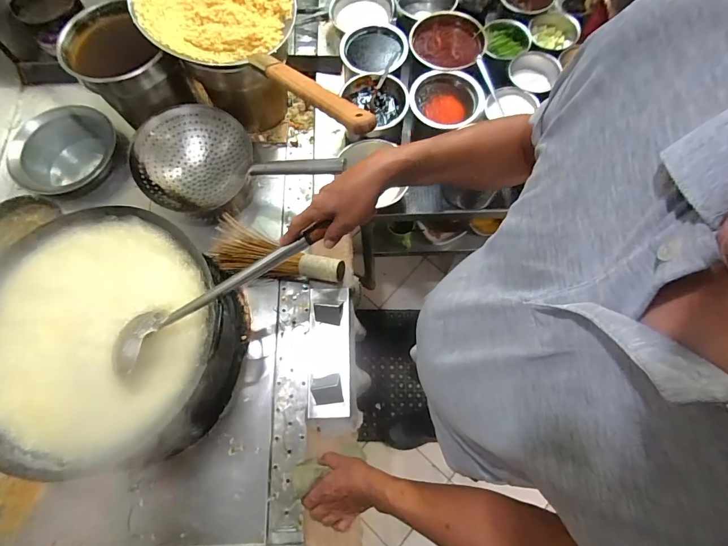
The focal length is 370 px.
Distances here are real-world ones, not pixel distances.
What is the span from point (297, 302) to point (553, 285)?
2.039ft

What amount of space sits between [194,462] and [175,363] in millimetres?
254

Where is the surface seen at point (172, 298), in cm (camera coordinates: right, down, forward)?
(-33.2, 4.4, 63.7)

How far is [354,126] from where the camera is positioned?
0.474 m

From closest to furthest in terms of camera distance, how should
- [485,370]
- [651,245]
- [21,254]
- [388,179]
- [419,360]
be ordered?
1. [651,245]
2. [485,370]
3. [388,179]
4. [419,360]
5. [21,254]

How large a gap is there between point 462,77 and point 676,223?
2.581ft

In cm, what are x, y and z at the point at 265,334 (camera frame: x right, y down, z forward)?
(-21.1, 13.3, 79.1)

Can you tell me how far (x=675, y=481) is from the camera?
7.33 inches

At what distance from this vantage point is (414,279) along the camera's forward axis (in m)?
1.503

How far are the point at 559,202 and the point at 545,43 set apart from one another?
0.909 m

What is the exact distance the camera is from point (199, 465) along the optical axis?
2.364 feet

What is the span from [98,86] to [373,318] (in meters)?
1.106

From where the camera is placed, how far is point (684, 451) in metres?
0.181

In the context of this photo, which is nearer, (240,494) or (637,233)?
(637,233)

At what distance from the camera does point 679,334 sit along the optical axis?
0.598 feet

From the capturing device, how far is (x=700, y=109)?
0.194m

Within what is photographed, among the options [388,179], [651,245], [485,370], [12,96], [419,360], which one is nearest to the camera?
[651,245]

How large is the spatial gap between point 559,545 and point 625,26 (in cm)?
44.3

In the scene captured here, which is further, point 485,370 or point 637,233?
point 485,370

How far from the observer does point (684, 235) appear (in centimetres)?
17.5

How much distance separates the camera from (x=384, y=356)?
1.445m

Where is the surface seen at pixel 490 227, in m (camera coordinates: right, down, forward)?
(0.379, -0.136, 1.101)
